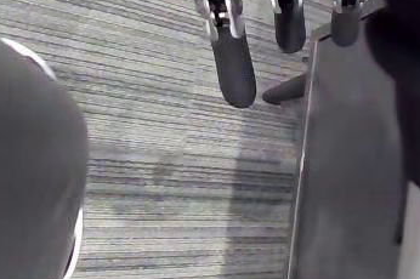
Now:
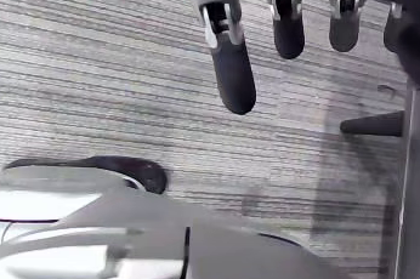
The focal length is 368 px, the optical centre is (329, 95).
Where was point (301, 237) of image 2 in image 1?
[219, 206]
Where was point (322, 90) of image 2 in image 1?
hidden
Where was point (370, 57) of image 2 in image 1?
hidden
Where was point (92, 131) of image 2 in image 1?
out of view
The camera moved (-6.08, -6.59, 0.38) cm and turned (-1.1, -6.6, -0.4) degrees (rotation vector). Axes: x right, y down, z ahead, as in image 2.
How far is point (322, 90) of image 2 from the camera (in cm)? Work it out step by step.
In image 1: hidden, so can't triangulate
Depth ≈ 62.8 cm
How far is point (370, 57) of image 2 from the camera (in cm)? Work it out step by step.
In image 1: hidden, so can't triangulate
Depth ≈ 66.9 cm
